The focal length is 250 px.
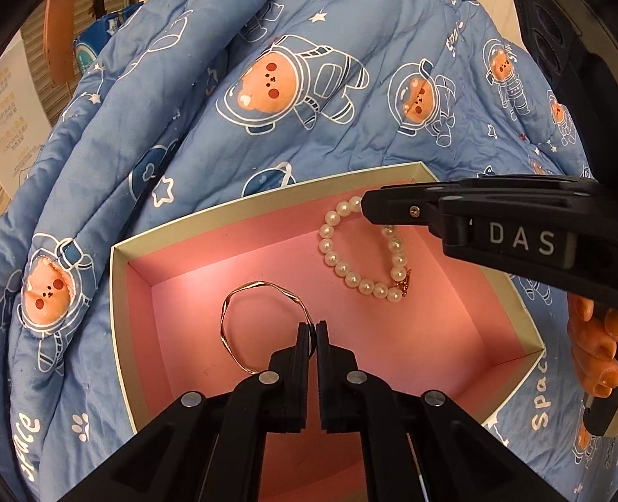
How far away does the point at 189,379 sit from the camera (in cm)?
11.6

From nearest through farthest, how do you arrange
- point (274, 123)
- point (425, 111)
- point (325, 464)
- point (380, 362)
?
point (325, 464) < point (380, 362) < point (274, 123) < point (425, 111)

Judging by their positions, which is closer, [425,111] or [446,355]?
[446,355]

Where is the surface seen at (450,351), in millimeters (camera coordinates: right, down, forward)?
(92, 64, 135)

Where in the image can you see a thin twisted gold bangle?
(226, 316)

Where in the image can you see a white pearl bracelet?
(335, 262)

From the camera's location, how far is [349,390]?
0.07m

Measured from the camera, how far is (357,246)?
170 mm

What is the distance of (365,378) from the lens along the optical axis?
0.07 m

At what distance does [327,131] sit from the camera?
7.35 inches

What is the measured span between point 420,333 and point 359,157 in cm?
15.1

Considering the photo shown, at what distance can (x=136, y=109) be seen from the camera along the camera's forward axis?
4.20 inches

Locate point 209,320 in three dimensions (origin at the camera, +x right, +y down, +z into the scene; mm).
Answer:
(-59, 41, 136)

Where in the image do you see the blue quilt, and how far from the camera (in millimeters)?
(273, 111), 150 millimeters

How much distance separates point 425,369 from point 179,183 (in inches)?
7.83

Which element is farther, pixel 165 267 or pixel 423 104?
pixel 423 104

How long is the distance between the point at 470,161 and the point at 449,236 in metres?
0.25

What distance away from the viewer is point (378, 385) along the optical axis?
0.220 ft

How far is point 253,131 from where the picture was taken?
0.15 m

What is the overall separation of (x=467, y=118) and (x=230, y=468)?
35.7 centimetres
